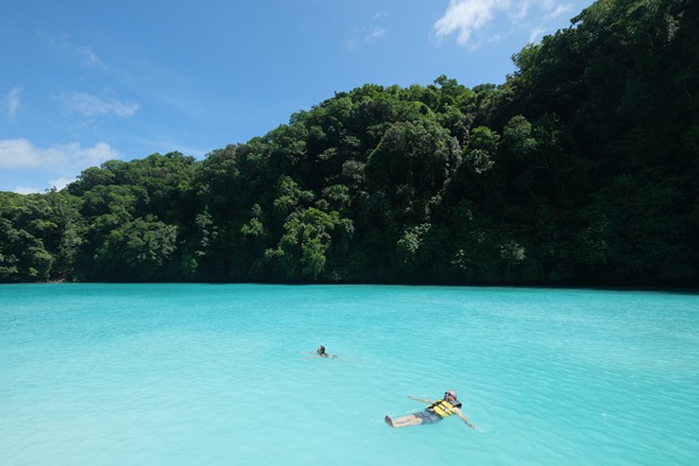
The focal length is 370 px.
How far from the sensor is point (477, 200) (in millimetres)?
29188

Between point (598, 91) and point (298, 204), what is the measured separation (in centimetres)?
2568

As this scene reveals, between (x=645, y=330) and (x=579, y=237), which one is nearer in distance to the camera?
(x=645, y=330)

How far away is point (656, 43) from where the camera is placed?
23781mm

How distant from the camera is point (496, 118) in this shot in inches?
1225

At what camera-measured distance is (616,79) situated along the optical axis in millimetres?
25594

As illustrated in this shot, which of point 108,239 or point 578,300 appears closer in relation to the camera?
point 578,300

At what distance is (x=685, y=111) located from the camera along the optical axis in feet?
72.3

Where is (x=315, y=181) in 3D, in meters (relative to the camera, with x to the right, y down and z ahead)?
(-3.60, -5.42, 38.59)

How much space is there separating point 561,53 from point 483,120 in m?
7.40

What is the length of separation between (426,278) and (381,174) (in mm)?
9984

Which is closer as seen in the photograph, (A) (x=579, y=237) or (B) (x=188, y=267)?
(A) (x=579, y=237)

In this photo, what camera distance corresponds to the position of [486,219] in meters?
27.8

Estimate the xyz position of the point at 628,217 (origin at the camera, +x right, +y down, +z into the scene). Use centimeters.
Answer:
(1692, -92, 2242)

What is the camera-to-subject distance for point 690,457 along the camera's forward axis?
4.64 meters

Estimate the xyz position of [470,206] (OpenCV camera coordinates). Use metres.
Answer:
(9.39, -2.05, 28.62)

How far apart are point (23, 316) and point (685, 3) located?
40.9 metres

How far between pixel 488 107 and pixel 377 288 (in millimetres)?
18817

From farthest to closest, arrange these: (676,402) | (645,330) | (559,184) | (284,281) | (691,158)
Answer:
(284,281)
(559,184)
(691,158)
(645,330)
(676,402)

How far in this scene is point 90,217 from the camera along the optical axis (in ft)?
151

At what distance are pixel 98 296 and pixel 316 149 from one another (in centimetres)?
2359

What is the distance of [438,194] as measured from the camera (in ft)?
101

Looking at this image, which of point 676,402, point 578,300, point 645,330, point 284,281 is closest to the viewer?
point 676,402
